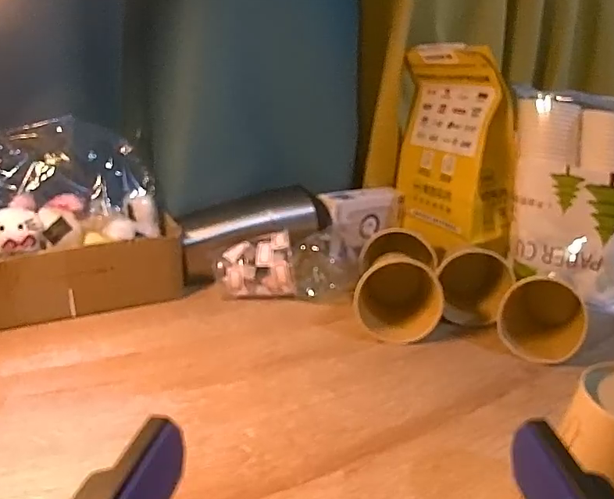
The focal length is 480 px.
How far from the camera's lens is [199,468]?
9.24 inches

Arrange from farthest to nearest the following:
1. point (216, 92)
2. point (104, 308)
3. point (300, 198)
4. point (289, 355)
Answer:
point (300, 198) → point (216, 92) → point (104, 308) → point (289, 355)

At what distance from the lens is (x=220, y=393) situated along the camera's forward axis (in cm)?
30.6

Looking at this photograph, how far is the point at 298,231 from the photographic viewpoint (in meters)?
0.503

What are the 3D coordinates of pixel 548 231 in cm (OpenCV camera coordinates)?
(25.2, -2.4, 45.8)

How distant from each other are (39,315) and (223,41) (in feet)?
1.057

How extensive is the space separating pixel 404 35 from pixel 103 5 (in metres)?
0.343

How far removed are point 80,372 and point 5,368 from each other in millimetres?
68

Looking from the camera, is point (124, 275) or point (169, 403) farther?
point (124, 275)

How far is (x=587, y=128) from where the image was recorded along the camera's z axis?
0.422 meters

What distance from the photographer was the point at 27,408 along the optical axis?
0.268 metres

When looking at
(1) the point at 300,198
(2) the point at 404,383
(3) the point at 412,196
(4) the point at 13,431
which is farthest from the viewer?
(3) the point at 412,196

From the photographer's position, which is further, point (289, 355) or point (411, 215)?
point (411, 215)

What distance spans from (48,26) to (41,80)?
0.190ft

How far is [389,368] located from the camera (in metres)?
0.342

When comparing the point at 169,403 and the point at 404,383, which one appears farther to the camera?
the point at 404,383

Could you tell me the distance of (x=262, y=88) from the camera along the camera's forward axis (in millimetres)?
508

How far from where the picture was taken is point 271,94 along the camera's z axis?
0.517 metres

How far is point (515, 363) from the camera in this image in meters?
0.345

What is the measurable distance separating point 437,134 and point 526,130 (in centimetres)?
11.4

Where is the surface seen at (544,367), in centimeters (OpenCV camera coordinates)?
(18.8, 9.1, 33.9)

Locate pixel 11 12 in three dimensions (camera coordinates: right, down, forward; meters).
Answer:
(-0.295, -0.243, 0.368)

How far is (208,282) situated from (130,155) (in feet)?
0.526
